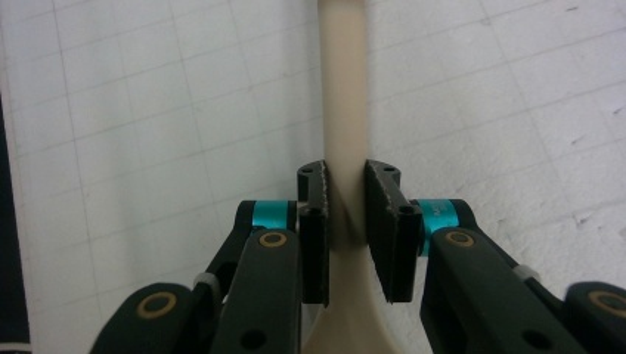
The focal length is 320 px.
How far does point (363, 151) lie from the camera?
99 mm

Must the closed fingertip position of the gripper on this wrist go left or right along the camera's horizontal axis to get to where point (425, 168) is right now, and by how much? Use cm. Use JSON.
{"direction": "right", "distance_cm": 3.1}

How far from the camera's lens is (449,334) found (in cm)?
6.2

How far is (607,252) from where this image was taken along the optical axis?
0.105 meters

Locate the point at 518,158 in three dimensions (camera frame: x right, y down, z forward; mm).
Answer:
(72, -6, 112)

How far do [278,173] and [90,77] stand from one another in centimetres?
8.7

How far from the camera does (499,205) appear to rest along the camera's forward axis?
0.110 meters

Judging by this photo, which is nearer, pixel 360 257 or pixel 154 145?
pixel 360 257

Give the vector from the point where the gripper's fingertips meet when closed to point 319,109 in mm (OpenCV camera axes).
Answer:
(-6, -30, 2)

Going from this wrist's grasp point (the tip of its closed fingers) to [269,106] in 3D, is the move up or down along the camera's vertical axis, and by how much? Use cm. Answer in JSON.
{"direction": "up", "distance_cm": 3.3}

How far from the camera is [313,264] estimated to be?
0.074 m

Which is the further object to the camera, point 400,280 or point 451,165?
point 451,165

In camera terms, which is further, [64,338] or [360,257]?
[64,338]

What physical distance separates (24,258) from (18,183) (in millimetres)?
29

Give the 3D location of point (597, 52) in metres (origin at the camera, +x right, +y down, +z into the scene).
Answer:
(0.104, -0.046, 0.117)

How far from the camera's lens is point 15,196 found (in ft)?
0.400

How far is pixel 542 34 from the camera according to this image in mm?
120

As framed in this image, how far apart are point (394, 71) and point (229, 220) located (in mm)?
82

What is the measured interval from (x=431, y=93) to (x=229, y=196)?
3.26 inches

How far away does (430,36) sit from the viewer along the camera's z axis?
12.2 cm

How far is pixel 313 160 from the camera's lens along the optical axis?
4.22 inches

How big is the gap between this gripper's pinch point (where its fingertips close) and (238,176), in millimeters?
37

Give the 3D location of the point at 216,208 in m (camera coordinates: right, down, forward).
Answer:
(-0.035, 0.012, 0.115)

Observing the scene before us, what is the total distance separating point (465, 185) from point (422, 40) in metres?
0.057

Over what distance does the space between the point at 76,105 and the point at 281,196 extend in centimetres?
9.1
